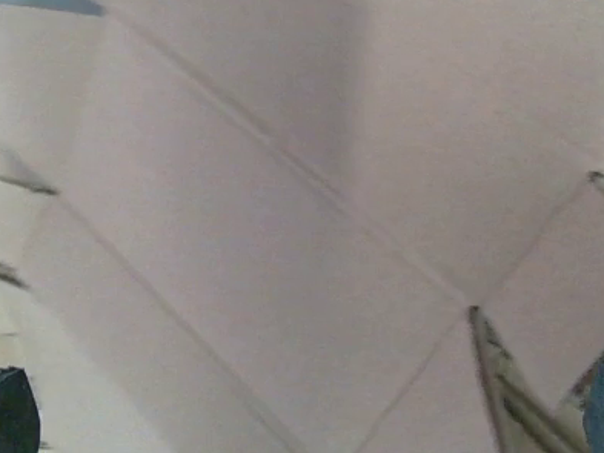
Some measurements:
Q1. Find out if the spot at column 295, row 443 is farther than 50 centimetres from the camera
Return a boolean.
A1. false

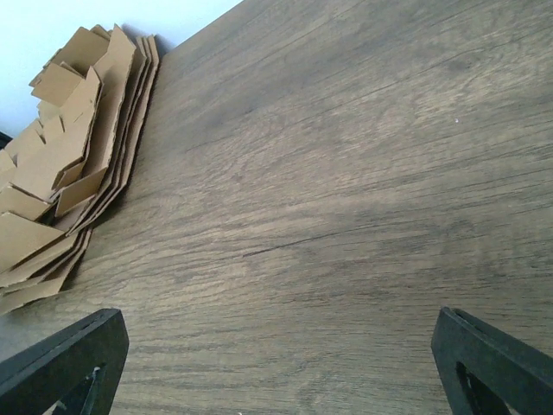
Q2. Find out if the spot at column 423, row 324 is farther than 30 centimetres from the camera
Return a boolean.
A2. false

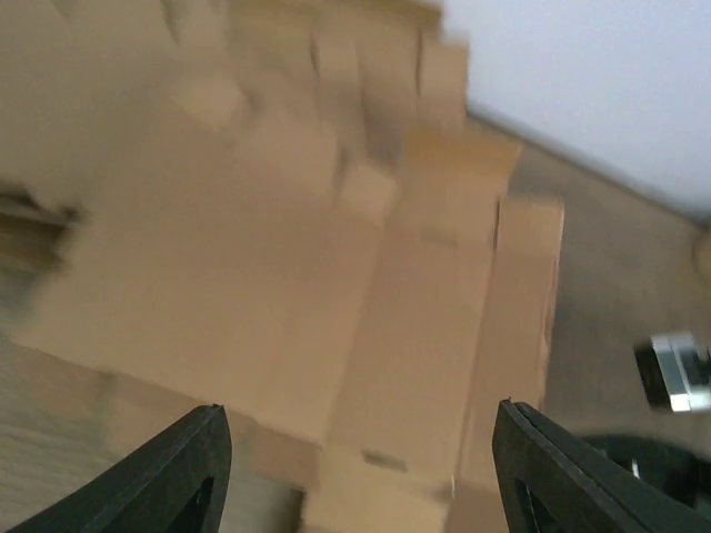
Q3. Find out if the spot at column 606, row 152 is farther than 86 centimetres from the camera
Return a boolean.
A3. false

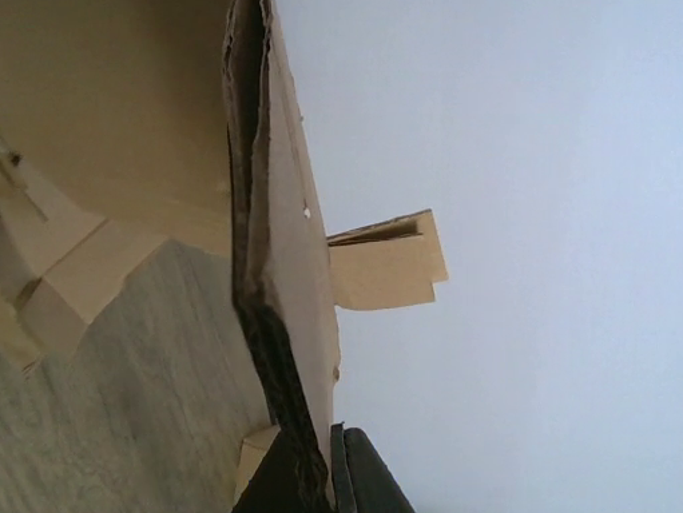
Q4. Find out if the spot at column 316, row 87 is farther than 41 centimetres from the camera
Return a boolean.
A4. true

